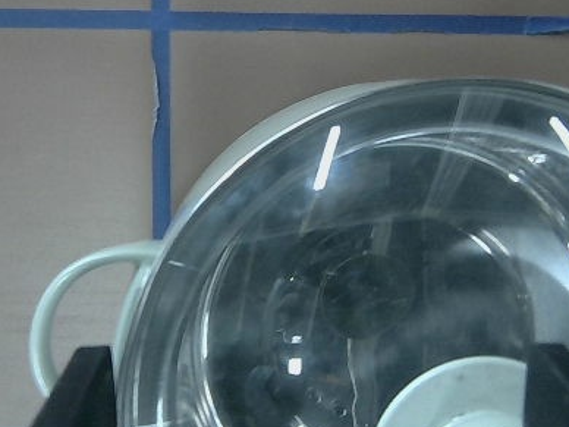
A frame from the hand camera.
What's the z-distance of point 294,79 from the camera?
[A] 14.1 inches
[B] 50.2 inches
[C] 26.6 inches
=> A
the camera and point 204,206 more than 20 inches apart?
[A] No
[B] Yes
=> A
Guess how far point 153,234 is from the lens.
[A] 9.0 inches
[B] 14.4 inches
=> B
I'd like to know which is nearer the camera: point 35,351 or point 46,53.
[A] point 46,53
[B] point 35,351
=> B
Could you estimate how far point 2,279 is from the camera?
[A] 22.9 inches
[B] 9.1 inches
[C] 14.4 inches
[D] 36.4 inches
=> C
